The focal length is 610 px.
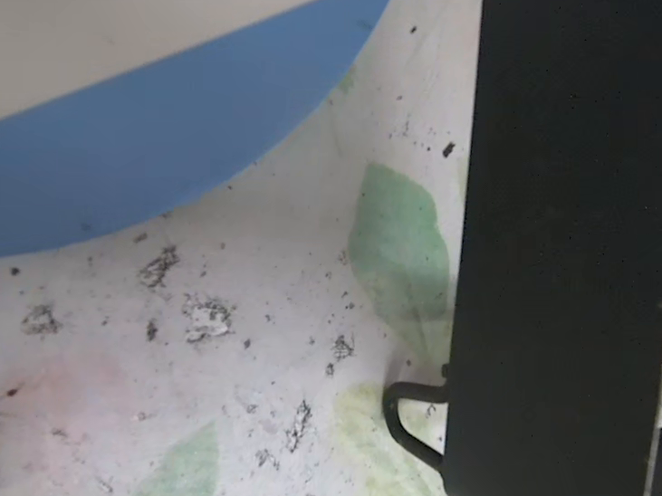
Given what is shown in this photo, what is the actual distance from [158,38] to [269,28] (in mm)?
22

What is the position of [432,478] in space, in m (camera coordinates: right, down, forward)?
(0.031, 0.065, 0.179)

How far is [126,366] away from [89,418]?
0.012m

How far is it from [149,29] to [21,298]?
53 mm

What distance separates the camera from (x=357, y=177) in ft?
0.500

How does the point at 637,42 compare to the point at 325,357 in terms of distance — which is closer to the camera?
the point at 637,42

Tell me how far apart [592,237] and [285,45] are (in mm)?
71

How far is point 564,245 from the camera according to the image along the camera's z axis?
4.49 inches

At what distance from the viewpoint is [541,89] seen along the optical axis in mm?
119

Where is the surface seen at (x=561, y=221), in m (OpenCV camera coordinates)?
(0.044, -0.005, 0.115)

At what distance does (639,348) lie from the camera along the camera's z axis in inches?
3.97

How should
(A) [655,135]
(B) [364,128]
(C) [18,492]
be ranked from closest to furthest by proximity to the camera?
1. (A) [655,135]
2. (C) [18,492]
3. (B) [364,128]

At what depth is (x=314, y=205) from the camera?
14.7 centimetres

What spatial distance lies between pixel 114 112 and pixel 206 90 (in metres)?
0.018

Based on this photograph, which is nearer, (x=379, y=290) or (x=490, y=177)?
(x=490, y=177)

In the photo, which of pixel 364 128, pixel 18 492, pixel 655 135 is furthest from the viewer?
pixel 364 128

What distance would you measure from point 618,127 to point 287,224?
7.3 centimetres

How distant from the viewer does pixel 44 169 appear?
0.109 meters

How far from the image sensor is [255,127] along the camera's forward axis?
12.5cm

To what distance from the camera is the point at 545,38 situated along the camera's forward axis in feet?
0.387

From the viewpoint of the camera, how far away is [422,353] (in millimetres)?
171

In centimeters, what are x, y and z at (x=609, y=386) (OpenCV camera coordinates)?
(5.0, 2.3, 10.6)
